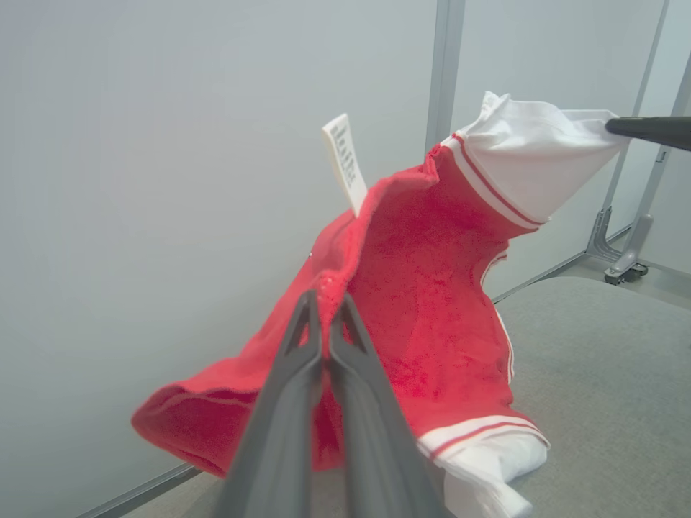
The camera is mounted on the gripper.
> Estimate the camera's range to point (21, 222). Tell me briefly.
The camera sees point (21, 222) at a depth of 324 millimeters.
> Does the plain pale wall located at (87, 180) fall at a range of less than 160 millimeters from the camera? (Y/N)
N
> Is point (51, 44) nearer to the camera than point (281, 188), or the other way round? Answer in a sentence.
The nearer to the camera, of point (281, 188) and point (51, 44), is point (51, 44).
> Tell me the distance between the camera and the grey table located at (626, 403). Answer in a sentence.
In this image, the depth of the grey table located at (626, 403) is roughly 390 millimeters.
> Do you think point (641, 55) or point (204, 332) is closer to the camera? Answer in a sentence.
Between point (204, 332) and point (641, 55), the nearer to the camera turns out to be point (204, 332).
